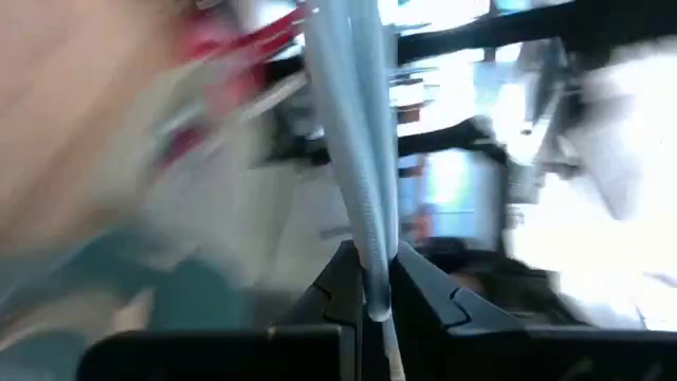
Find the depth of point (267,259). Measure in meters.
0.524 m.
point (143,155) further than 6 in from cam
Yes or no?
Yes.
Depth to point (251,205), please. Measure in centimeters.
50.7 cm.
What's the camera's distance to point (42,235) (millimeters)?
254 mm.
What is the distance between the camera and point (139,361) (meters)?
0.036 m.
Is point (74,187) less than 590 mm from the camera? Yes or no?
Yes.
